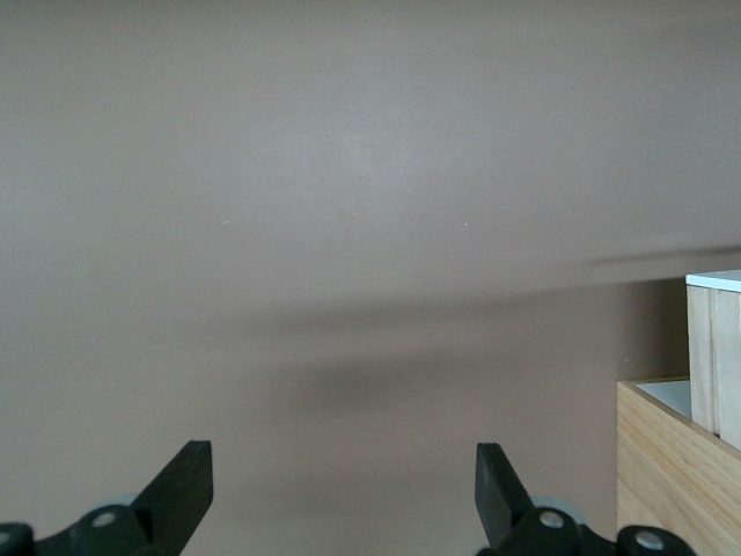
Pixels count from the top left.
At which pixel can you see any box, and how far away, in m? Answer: column 666, row 463, 0.458 m
